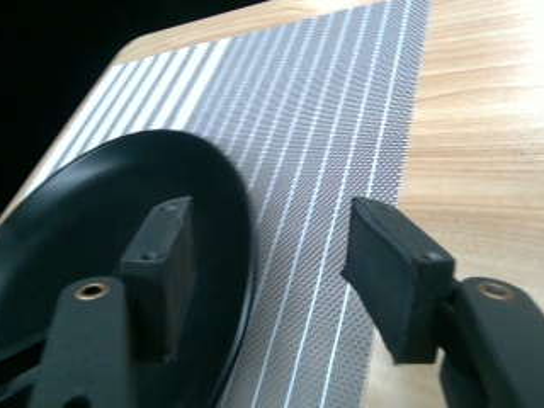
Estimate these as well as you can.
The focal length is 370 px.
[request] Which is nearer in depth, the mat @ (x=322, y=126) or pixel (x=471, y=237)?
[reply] pixel (x=471, y=237)
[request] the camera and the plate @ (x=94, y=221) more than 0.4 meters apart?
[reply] no
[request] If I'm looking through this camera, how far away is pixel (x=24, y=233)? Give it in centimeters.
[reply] 23 centimeters
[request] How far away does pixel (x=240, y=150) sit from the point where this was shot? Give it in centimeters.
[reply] 22 centimeters
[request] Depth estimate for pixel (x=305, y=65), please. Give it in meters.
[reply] 0.25 meters
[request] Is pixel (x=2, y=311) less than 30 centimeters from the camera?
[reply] yes
